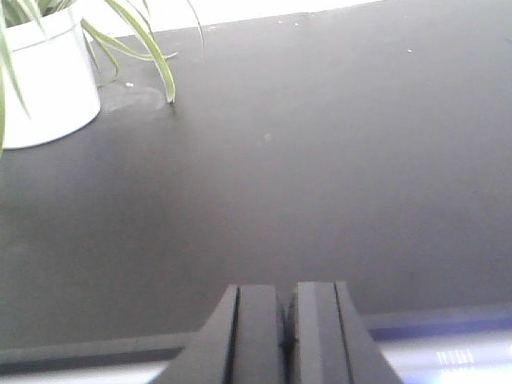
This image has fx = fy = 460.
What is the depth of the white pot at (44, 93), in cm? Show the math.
Physical span ≈ 12.6 cm
Opposite edges: (30, 22), (54, 138)
Span in the image = √((54 - 30)² + (138 - 22)²) = 118 px
Distance from the camera = focal length × physical span / span in the image = 460 × 12.6 / 118 = 49.1 cm
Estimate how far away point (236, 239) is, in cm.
34.8
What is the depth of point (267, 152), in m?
0.451
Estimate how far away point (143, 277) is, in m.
0.329
